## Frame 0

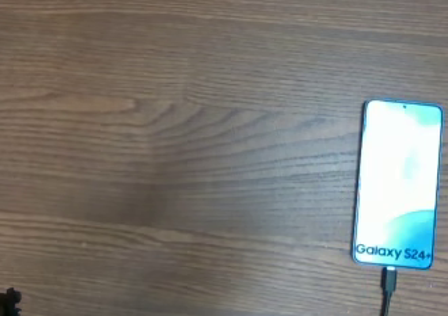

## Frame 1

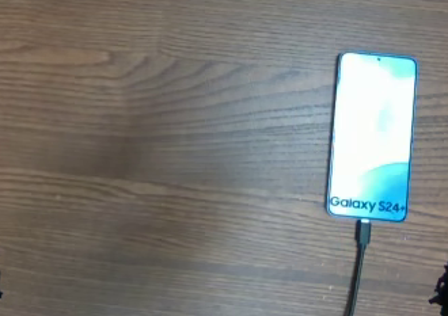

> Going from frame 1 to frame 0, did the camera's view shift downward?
no
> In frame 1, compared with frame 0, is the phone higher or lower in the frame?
higher
